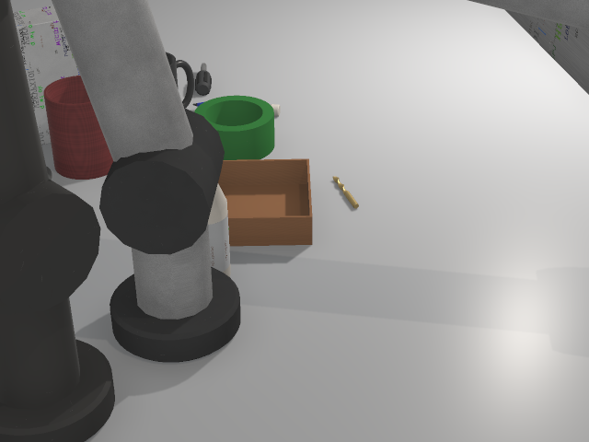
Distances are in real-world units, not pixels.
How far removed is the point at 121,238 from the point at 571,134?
716mm

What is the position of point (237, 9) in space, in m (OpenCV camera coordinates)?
(-0.098, -0.365, 1.843)

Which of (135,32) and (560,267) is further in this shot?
(560,267)

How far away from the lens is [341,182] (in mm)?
1337

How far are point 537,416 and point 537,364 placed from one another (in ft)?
0.247

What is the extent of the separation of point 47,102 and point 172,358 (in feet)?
1.424

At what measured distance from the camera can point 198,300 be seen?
1048 mm

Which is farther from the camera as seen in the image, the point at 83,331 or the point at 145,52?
the point at 83,331

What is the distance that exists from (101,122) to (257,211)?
14.11 inches

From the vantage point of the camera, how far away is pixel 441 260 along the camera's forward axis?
1.190 m

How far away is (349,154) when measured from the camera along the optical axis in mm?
1400

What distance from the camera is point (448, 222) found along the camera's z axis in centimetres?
125.6

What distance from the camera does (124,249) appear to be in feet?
3.987

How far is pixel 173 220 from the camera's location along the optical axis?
96.5cm

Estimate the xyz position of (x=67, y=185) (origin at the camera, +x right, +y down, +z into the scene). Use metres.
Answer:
(-0.285, -0.044, 1.338)

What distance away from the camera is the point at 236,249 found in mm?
1213

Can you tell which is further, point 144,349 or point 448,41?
point 448,41
